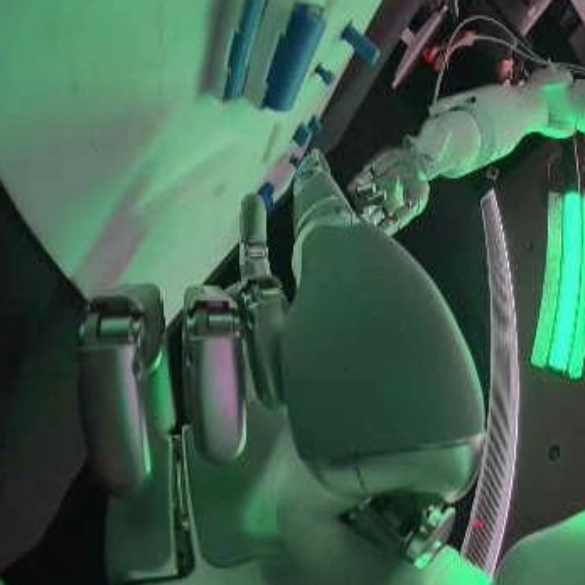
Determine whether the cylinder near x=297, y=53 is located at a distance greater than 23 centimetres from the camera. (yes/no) no
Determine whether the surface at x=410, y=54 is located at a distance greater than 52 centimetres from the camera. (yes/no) yes
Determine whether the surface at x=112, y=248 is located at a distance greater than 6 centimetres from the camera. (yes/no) yes
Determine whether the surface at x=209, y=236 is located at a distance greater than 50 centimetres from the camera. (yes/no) no
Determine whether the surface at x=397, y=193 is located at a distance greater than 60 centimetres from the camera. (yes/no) no
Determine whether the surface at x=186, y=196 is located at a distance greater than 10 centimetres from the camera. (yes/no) yes
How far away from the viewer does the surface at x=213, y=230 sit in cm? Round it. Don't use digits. twenty-six centimetres
